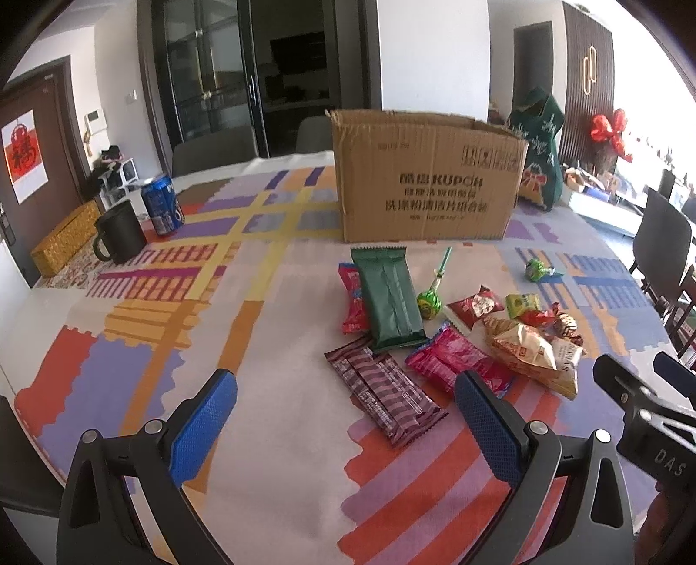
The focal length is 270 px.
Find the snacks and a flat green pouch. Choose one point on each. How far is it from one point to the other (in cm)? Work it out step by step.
Snacks: pixel (443, 333), depth ~ 21.1 cm
Flat green pouch: pixel (389, 300), depth ~ 21.7 cm
Difference across the image ~ 5.3 cm
Depth difference = 21.7 - 21.1 = 0.6 cm
Total distance = sqrt(difference across the image**2 + depth difference**2) = sqrt(5.3**2 + 0.6**2) = 5.3 cm
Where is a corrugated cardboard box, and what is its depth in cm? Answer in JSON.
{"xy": [429, 183], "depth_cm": 26.6}
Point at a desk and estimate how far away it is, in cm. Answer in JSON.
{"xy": [270, 435], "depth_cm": 16.7}
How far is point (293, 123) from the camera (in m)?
2.87
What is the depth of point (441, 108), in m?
1.10
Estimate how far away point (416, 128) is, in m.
0.22
